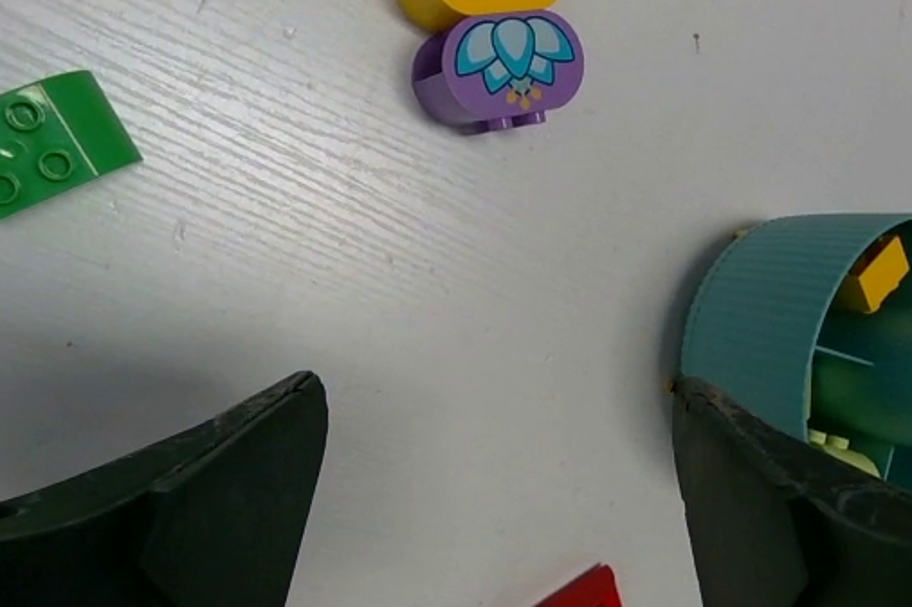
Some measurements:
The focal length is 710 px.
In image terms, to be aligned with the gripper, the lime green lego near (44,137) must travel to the right.
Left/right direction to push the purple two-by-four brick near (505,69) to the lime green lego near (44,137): left.
